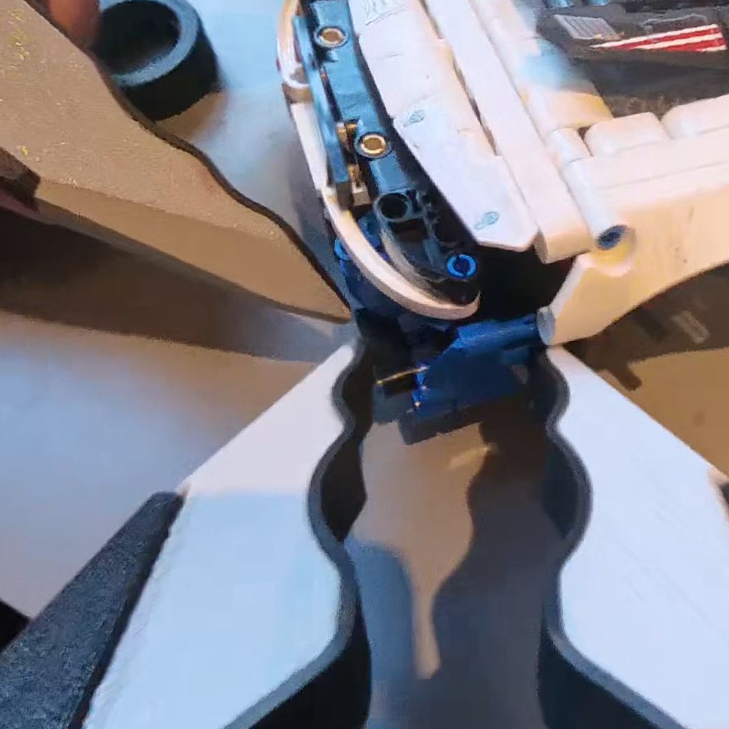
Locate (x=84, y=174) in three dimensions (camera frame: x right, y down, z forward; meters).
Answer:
(-0.049, -0.033, 0.133)

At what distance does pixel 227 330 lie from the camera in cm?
19.6

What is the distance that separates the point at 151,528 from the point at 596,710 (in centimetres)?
5.9

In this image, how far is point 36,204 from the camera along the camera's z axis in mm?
136

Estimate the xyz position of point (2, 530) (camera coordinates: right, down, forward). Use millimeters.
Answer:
(-89, 44, 182)

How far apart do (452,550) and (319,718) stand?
0.096 metres

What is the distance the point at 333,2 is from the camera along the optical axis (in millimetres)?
158

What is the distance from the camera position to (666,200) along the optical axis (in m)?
0.110

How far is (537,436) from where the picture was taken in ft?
0.549

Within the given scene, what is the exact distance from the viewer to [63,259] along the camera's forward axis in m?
0.215

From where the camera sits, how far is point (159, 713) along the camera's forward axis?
0.216 feet

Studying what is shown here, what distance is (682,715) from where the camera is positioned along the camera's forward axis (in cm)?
5.9

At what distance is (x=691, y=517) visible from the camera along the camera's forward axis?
8.2 cm

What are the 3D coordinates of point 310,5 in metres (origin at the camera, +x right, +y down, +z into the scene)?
(-0.010, -0.077, 0.157)
